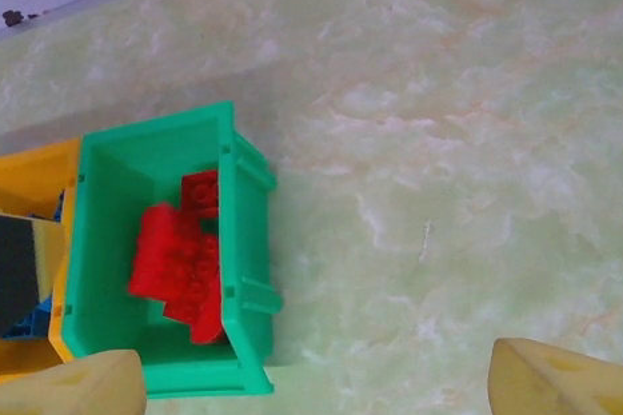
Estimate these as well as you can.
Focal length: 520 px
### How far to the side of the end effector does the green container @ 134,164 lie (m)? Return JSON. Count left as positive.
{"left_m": 0.134}

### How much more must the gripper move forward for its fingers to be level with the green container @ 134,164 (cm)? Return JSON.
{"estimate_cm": 29.4}

